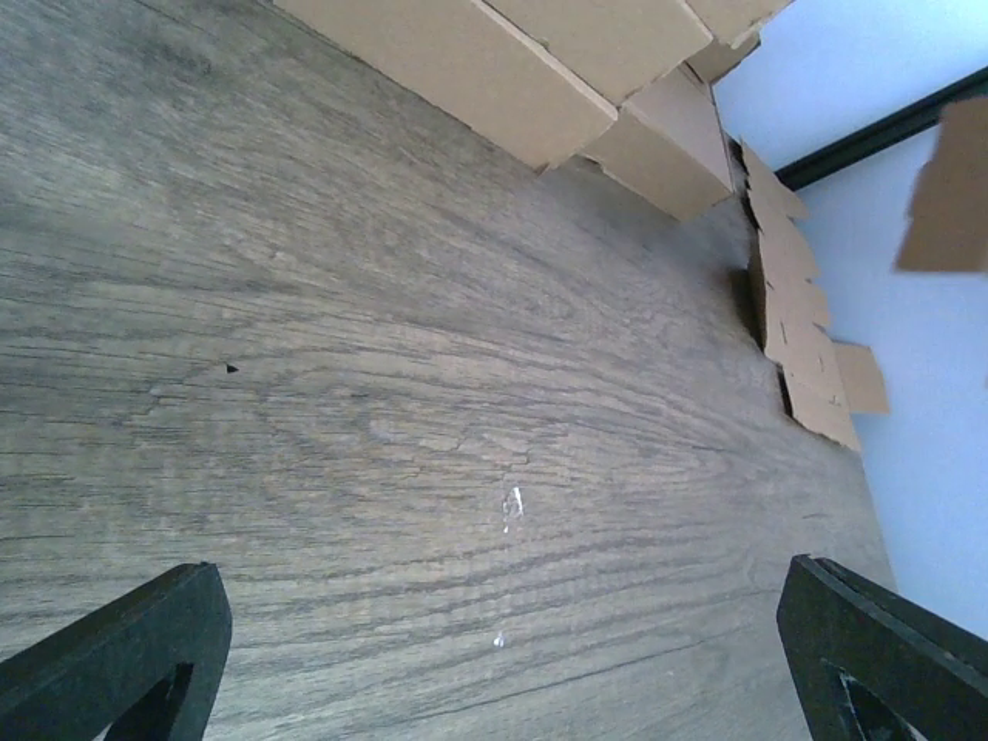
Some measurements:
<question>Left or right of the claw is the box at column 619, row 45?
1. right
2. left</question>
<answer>1. right</answer>
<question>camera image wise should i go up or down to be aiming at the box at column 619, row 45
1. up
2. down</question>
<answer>1. up</answer>
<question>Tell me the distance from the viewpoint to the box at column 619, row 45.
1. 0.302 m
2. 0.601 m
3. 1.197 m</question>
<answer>1. 0.302 m</answer>
